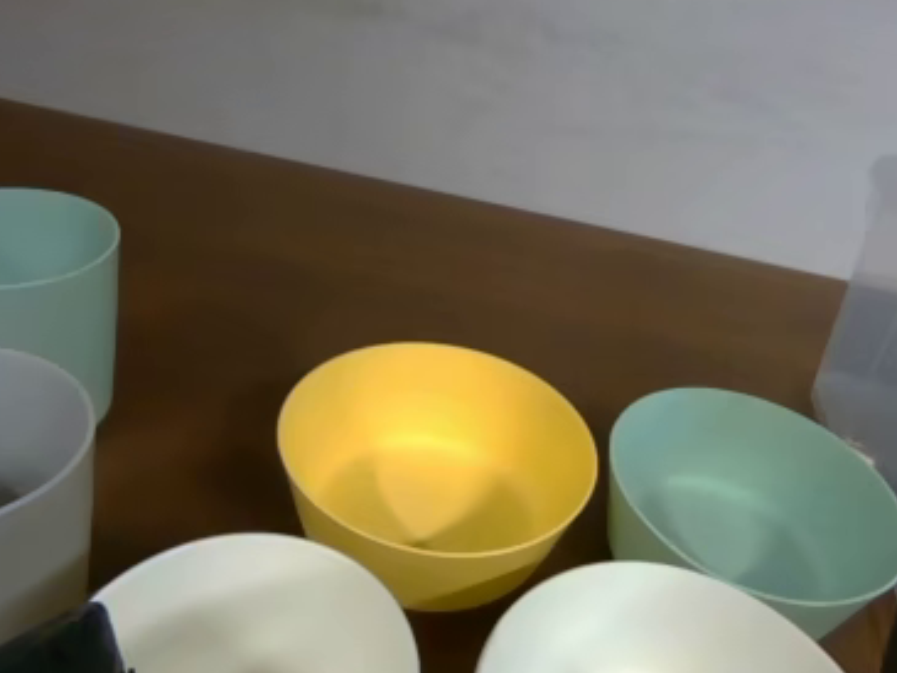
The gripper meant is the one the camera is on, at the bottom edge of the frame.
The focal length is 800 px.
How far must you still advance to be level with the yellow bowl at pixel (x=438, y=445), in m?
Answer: Roughly 0.235 metres.
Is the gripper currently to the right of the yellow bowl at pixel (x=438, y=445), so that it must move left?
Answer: Yes.
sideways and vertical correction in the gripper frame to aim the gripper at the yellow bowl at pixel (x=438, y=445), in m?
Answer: Left: 0.034 metres / down: 0.120 metres.
